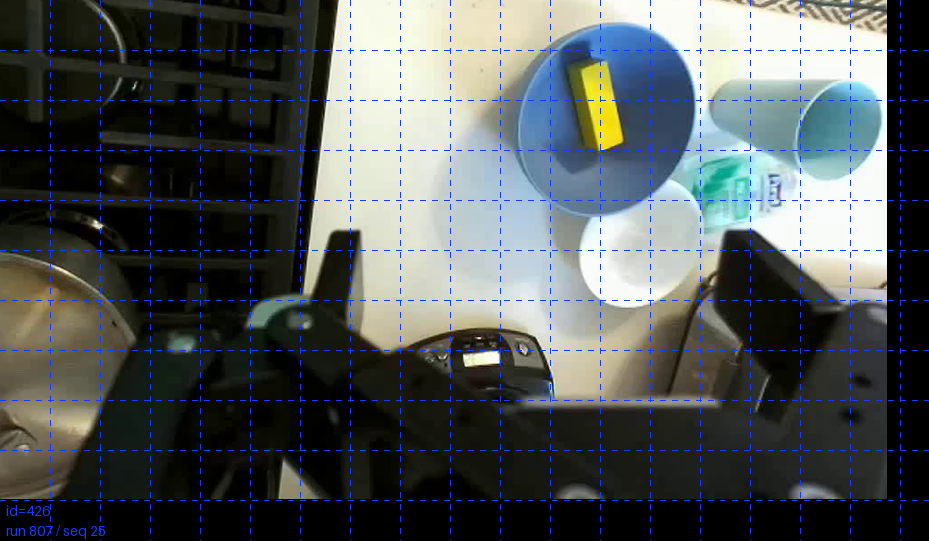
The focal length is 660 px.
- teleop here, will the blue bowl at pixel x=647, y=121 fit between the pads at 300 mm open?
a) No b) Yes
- b)
